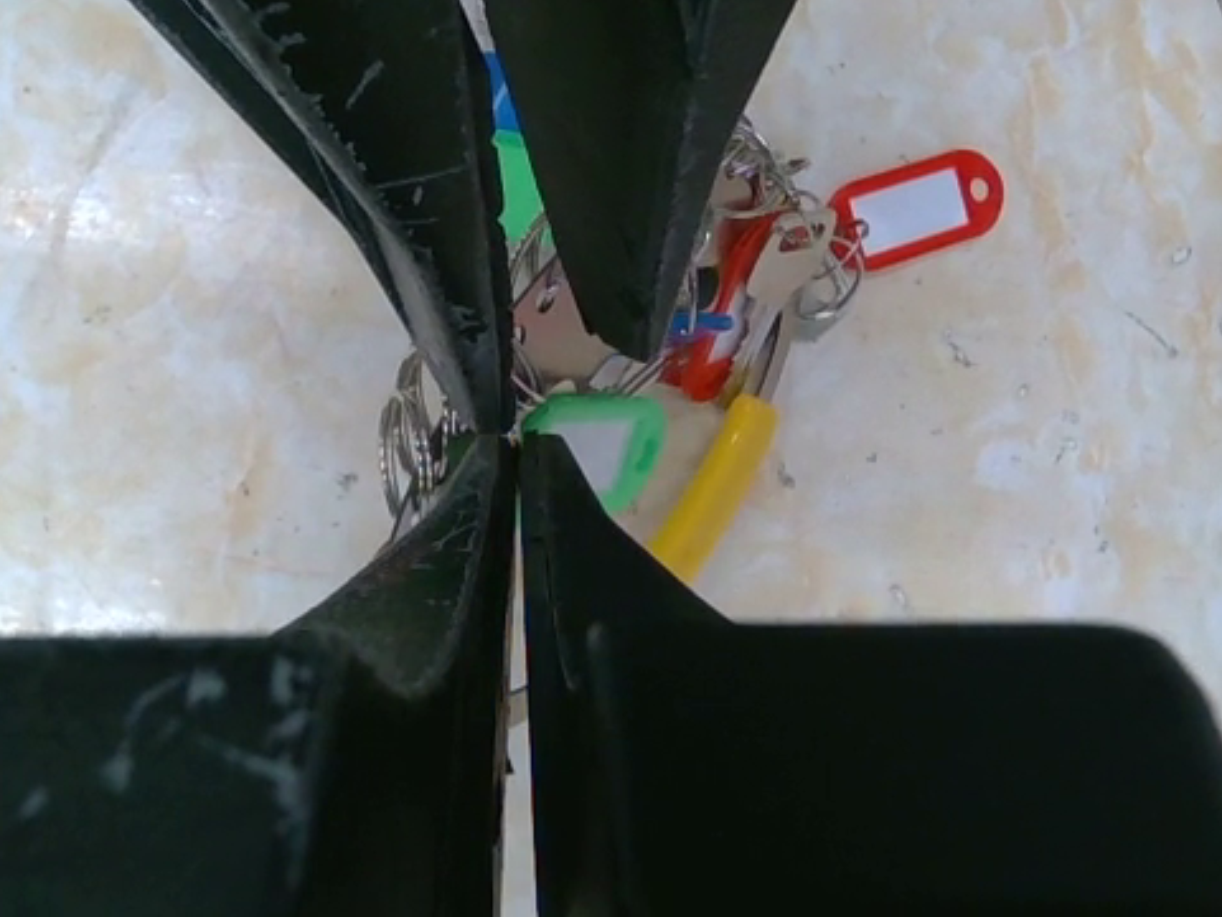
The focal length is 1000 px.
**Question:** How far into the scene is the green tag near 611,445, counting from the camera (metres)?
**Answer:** 0.179

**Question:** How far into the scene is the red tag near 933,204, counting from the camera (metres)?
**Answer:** 0.241

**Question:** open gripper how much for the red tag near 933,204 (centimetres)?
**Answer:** 2.2

